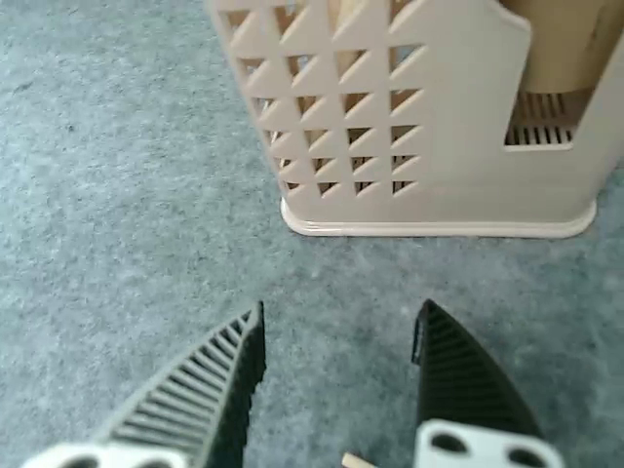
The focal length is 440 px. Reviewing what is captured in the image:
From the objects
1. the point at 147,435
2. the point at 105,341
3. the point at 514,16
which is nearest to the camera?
the point at 147,435

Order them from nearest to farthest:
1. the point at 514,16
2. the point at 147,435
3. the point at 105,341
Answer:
the point at 147,435 < the point at 514,16 < the point at 105,341

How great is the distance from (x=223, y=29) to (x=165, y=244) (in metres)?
0.115

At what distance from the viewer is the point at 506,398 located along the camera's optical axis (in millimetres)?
87

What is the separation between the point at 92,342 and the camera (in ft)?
0.634

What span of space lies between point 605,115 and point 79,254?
22.4cm

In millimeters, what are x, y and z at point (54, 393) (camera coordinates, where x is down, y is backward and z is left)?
(66, -186, 108)

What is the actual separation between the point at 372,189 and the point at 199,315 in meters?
0.090

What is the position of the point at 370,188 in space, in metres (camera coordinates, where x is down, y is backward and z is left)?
(-0.019, -0.171, -0.024)

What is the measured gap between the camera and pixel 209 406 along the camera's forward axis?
0.087 meters

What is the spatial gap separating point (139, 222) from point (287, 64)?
12.7 cm

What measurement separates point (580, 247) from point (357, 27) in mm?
122

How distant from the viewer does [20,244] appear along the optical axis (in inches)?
9.07

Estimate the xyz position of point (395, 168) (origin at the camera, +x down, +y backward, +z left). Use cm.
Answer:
(-2.5, -16.1, -3.1)

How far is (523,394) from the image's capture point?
0.496 feet

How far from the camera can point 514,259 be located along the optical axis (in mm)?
173

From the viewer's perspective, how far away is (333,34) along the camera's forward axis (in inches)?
4.69

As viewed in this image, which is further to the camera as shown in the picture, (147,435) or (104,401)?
(104,401)

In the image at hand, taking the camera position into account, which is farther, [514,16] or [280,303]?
[280,303]

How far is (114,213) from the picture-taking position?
0.743ft

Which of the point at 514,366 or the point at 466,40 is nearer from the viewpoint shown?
the point at 466,40

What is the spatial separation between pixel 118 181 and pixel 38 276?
0.200ft

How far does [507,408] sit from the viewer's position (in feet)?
0.276
